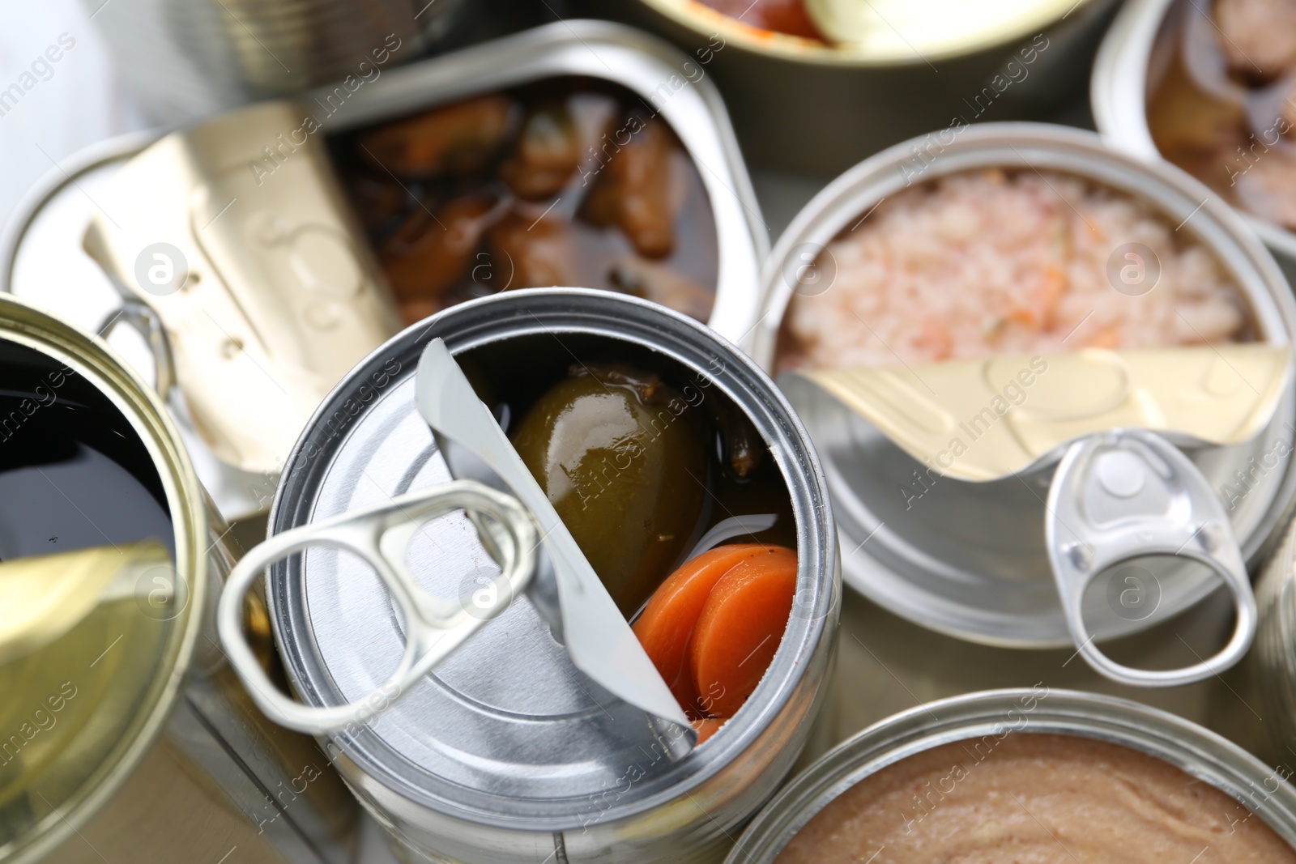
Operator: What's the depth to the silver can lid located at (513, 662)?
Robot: 207 mm.
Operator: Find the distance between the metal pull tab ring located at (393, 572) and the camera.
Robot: 178 mm.
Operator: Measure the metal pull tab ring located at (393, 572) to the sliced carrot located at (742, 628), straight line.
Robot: 57 mm.
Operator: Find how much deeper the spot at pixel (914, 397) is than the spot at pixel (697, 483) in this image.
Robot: 50 mm.
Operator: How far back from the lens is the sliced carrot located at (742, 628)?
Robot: 215 mm.
